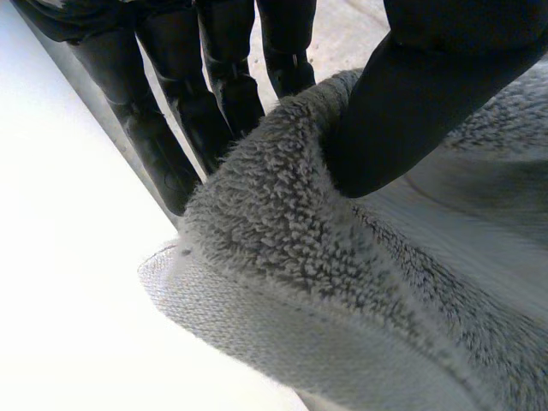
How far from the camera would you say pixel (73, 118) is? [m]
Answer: I'd say 0.733 m.
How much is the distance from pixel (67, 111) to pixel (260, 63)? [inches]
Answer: That's roughly 17.4 in.
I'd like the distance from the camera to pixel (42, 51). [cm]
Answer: It's 85.2 cm away.
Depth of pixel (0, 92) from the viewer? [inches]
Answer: That's 24.8 in.
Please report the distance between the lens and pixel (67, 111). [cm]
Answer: It's roughly 73.6 cm from the lens.
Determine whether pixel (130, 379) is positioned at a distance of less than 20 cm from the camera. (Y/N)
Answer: N.
